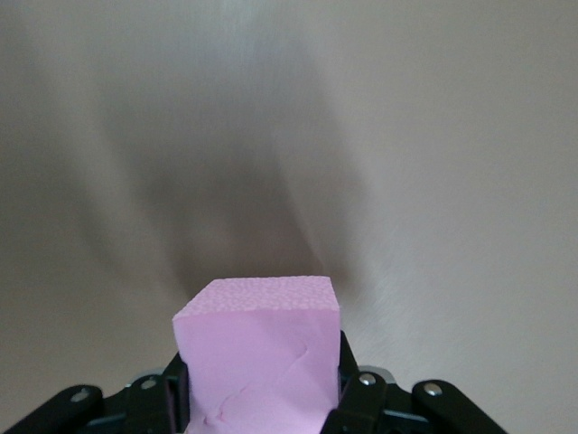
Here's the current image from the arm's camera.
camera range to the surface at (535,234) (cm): 19.2
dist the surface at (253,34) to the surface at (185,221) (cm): 11.1
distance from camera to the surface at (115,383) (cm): 20.0
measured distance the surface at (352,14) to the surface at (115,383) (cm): 24.9
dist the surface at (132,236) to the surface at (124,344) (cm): 6.3
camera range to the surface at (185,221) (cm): 19.8
